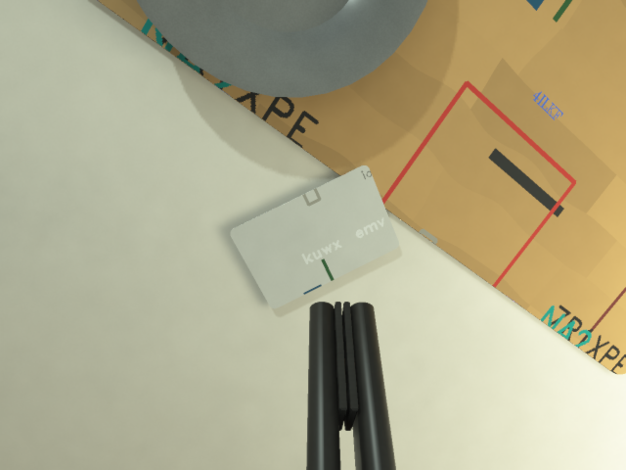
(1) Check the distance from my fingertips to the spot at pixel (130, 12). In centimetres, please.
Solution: 16.7 centimetres
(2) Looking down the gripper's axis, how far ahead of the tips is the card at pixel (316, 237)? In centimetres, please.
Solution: 6.6 centimetres
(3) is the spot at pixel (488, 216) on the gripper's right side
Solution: yes
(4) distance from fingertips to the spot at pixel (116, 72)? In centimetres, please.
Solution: 15.6 centimetres
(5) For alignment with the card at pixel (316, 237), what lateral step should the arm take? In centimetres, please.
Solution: left: 0.9 centimetres
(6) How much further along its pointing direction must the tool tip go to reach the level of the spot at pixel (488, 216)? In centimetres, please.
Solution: 8.6 centimetres
